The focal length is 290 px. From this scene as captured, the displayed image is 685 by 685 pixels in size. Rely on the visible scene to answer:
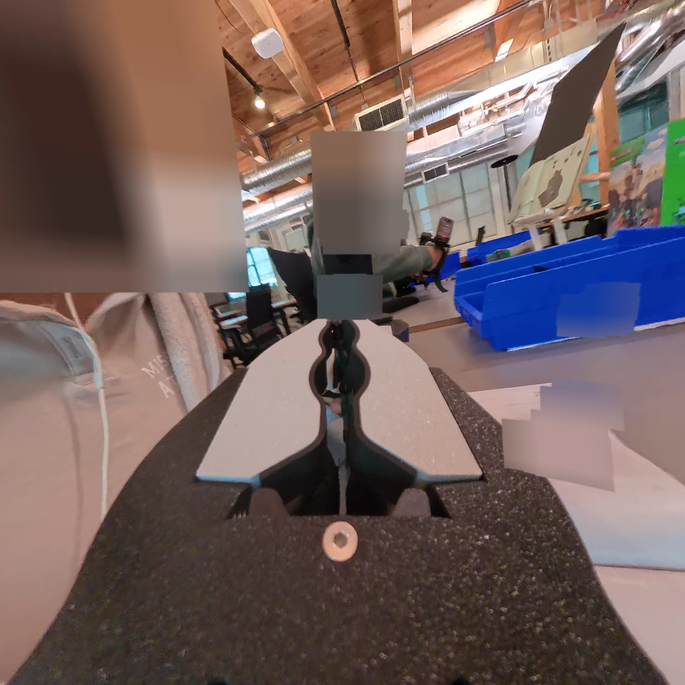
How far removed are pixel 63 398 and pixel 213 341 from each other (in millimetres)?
146

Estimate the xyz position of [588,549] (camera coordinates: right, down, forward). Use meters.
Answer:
(0.129, 0.108, 0.151)

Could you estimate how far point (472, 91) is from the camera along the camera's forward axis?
3.702m

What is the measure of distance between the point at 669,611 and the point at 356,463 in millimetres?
165

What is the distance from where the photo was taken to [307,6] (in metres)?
2.866

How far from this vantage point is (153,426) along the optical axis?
0.754 feet

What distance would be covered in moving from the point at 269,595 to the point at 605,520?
208 mm

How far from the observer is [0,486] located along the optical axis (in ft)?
0.508

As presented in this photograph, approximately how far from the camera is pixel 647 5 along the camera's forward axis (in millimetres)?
3166

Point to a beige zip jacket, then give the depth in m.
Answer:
[55,407], 0.189 m

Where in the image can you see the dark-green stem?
(348, 409)

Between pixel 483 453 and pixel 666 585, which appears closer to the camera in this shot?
pixel 483 453

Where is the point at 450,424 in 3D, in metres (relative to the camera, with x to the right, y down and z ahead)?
(0.028, 0.021, 0.075)

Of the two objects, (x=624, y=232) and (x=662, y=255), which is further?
(x=624, y=232)

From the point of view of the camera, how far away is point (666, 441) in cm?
20.3

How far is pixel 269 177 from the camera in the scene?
15.259 feet

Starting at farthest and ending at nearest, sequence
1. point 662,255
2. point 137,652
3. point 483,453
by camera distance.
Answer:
point 662,255 → point 483,453 → point 137,652

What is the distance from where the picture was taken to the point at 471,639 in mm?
39

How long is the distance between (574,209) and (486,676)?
4.602m
